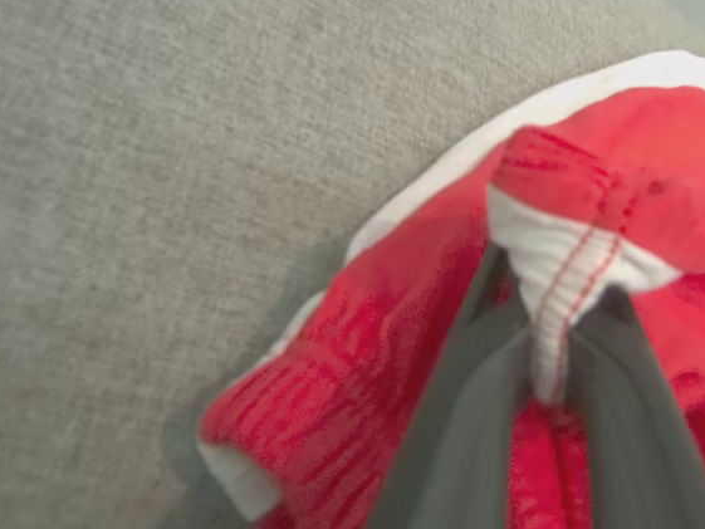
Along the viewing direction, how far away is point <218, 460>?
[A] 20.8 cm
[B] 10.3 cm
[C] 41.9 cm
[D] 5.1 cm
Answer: B
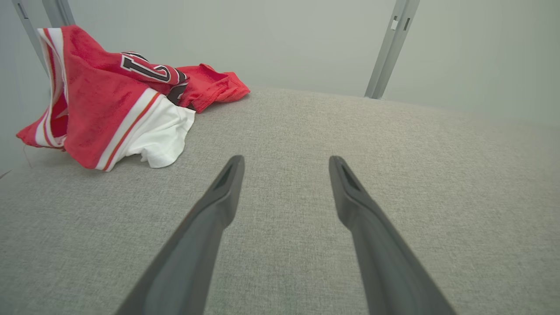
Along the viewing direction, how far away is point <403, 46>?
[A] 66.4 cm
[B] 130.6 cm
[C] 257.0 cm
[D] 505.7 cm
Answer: A
